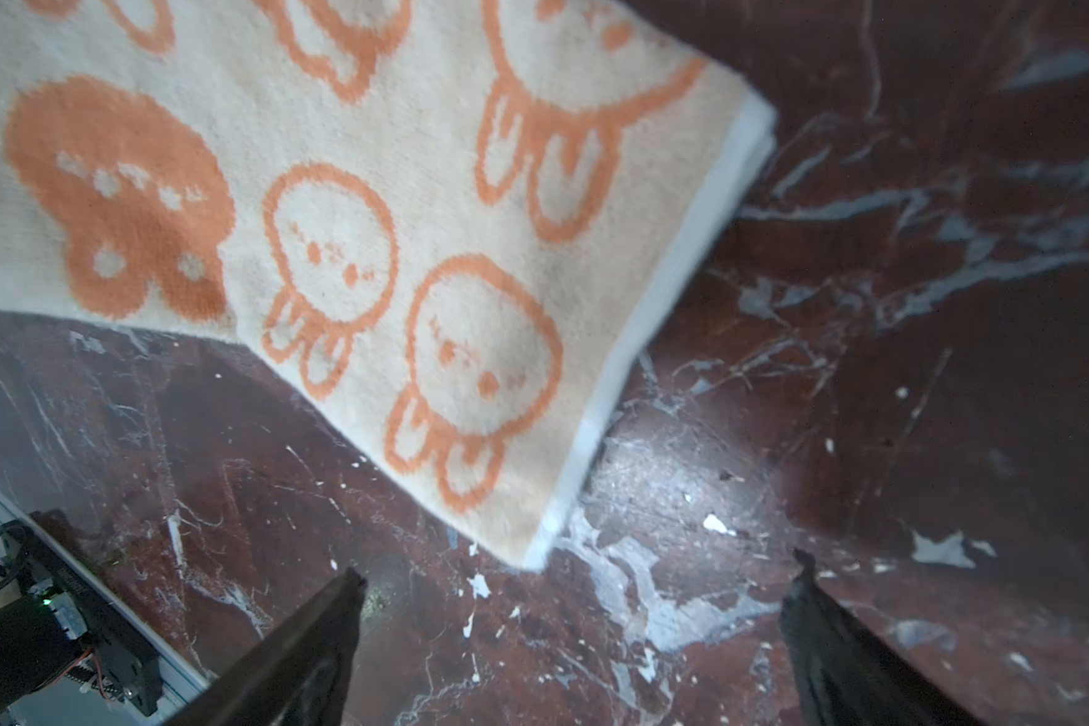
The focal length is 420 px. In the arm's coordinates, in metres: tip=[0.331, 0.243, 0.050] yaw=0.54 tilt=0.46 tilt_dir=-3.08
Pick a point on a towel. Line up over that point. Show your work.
Towel: pixel (416, 185)
Spot straight below the gripper: (612, 497)
Error right in the picture ≈ -0.054 m
Error up in the picture ≈ 0.085 m
Picture right, in the arm's axes = (cos(yaw), sin(yaw)) = (cos(0.54), sin(0.54)) = (0.858, 0.514)
Picture up, in the arm's axes = (-sin(yaw), cos(yaw)) = (-0.514, 0.858)
Move = error right × picture right + error up × picture up = -0.054 × (0.858, 0.514) + 0.085 × (-0.514, 0.858) = (-0.090, 0.045) m
New position = tip + move = (0.331, 0.243) + (-0.090, 0.045) = (0.241, 0.288) m
Distance to move = √((-0.090)² + 0.045²) = 0.101 m
Lined up to begin with (within 0.02 m)? 0.101 ≥ 0.02, so no
